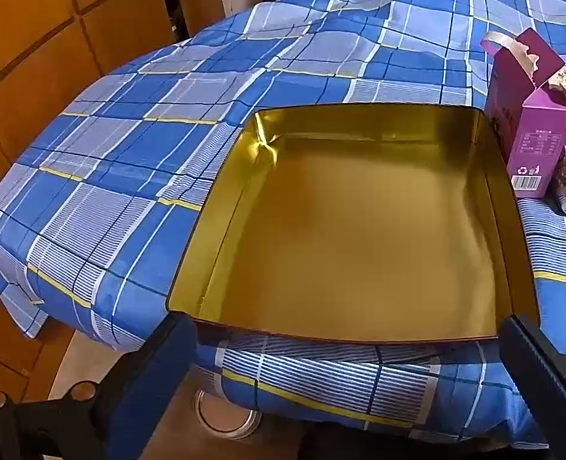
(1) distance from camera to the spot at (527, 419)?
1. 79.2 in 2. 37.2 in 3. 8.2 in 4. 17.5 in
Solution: 3
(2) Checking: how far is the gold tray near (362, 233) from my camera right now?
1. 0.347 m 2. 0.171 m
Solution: 1
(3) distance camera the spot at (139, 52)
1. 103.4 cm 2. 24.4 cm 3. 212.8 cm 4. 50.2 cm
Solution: 1
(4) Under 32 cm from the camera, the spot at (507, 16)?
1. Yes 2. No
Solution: 2
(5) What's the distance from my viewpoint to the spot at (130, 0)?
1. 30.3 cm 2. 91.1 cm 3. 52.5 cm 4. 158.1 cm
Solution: 2
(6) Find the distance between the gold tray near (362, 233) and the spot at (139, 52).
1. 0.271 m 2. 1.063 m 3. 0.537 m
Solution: 2
